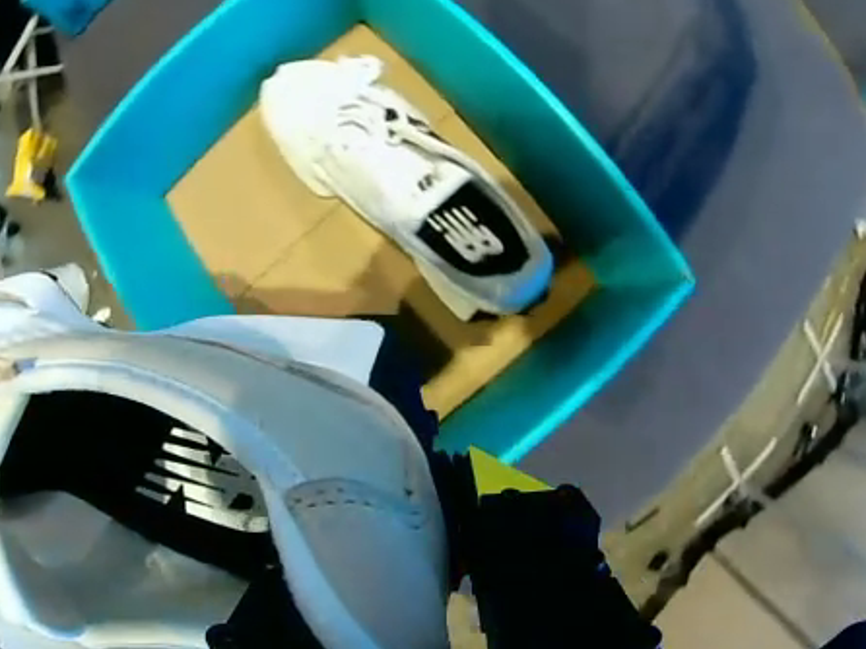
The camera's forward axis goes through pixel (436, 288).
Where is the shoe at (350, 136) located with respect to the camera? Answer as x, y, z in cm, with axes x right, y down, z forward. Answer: [-6.0, -11.0, 27.1]
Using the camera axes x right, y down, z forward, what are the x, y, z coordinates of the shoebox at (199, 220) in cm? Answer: [-23.4, -7.2, 35.5]
